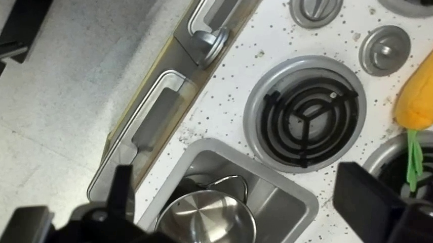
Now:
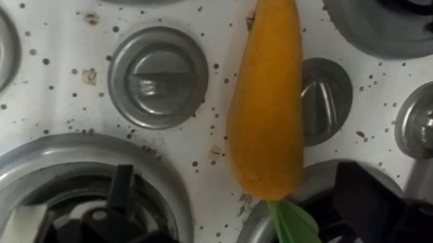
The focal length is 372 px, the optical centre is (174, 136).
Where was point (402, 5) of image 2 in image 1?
out of view
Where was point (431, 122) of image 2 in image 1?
out of view
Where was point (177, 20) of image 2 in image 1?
[407, 27]
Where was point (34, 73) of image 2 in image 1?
[336, 25]
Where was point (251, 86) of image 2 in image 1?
[428, 71]
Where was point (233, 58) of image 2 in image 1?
[421, 56]
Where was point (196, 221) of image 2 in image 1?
[359, 131]
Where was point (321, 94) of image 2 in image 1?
out of view
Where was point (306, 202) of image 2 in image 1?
[420, 145]
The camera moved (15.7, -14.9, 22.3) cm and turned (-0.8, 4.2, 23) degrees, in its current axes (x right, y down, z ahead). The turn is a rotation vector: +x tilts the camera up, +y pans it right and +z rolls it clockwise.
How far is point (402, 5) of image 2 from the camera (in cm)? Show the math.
Same point in image 1: out of view, so can't triangulate
Depth ≈ 22.3 cm
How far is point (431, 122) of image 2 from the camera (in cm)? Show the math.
Same point in image 1: out of view, so can't triangulate
Depth ≈ 25.2 cm
